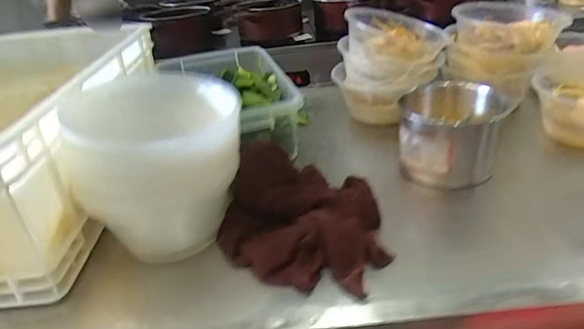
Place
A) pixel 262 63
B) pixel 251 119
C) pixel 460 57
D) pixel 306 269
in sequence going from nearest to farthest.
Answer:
pixel 306 269, pixel 251 119, pixel 460 57, pixel 262 63

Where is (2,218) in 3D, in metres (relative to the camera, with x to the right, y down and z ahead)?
(-0.252, 0.047, 0.370)

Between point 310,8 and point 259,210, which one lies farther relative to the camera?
point 310,8

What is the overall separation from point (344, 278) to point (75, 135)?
0.266 metres

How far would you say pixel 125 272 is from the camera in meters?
0.438

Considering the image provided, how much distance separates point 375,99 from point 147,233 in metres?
0.414

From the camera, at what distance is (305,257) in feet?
1.332

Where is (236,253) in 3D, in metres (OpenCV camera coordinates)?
(-0.058, 0.092, 0.441)

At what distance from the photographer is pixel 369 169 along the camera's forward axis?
1.971 ft

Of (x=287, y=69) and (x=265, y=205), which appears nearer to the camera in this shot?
(x=265, y=205)

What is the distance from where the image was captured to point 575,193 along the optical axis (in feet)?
1.610

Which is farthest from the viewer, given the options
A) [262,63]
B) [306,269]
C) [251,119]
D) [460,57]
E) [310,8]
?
[310,8]

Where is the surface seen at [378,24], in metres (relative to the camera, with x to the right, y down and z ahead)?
(0.147, -0.238, 0.724)

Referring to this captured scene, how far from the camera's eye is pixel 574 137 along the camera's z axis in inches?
22.93

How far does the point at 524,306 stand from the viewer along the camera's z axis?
36.2 cm

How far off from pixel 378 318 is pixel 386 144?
319 millimetres

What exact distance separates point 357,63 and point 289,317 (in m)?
0.423

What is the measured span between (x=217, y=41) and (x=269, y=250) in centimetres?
136.9

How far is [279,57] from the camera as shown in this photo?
1.371 metres

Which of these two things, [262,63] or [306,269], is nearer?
[306,269]

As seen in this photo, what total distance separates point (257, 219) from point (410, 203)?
0.688 ft

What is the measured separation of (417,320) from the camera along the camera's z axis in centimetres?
36.1

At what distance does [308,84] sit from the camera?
149.4 cm
